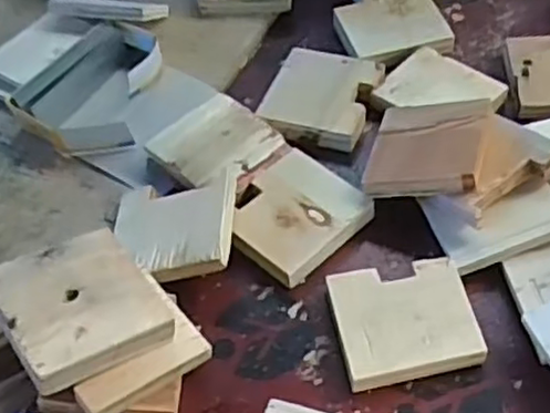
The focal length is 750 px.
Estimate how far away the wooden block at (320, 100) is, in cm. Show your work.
Opposite edges: (270, 84), (366, 121)
True span ≈ 8.6 cm
Apparent span = √((366 - 270)² + (121 - 84)²) = 103 px
Distance from the camera = focal length · true span / apparent span = 750 · 8.6 / 103 = 62.6 cm
